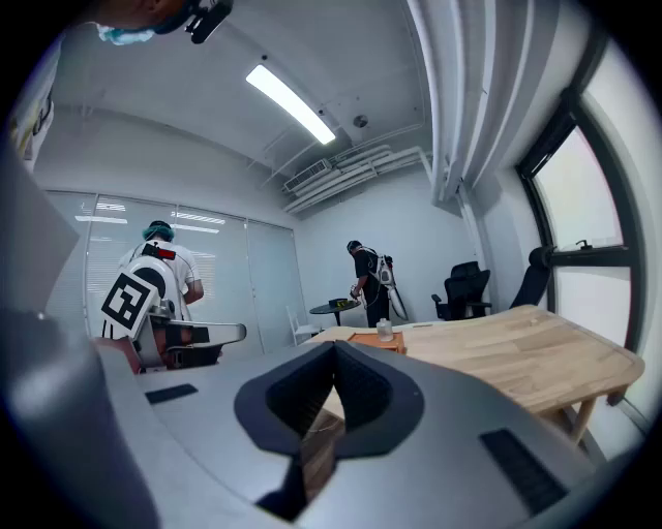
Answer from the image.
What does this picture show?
A wide-angle view past a gripper's dark jaws shows a white room with a wooden table, black office chairs and people wearing equipment on their backs.
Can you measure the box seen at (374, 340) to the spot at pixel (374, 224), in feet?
7.5
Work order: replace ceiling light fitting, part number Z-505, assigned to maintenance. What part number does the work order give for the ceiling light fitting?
The part number is Z-505.
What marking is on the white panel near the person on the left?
A black and white square marker pattern
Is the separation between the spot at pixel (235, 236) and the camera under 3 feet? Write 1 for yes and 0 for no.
0
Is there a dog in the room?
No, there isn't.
